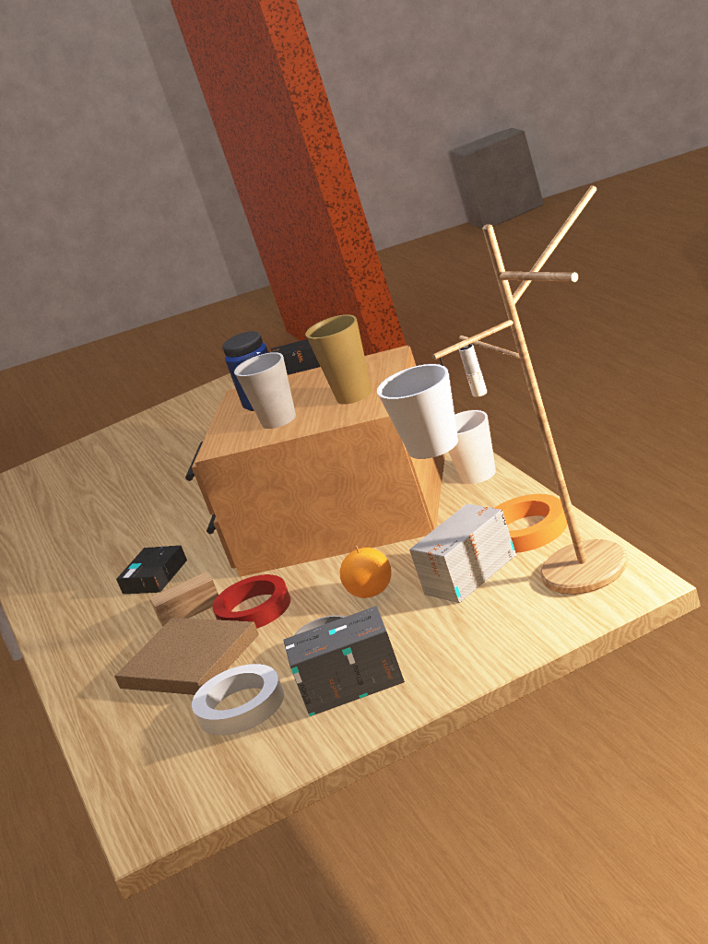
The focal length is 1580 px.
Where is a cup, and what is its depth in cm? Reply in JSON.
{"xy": [267, 389], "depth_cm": 217.9}
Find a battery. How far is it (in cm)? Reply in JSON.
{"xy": [473, 371], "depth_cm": 194.7}
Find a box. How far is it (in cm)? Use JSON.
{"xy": [186, 654], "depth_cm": 206.8}
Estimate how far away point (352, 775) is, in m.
1.789
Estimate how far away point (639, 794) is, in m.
2.521
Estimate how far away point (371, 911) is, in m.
2.469
